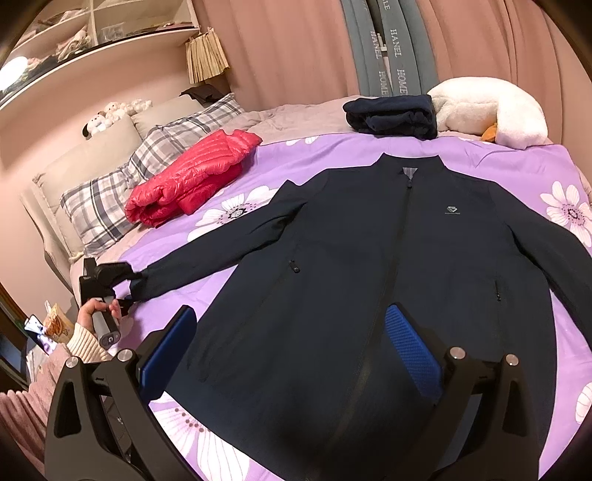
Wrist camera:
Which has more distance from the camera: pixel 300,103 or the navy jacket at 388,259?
pixel 300,103
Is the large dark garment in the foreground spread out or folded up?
The large dark garment is spread out.
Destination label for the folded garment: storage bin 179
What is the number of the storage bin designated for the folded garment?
The designated storage bin is number 179.
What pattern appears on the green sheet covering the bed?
The sheet is purple, with flowers.
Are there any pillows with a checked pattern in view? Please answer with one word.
Yes
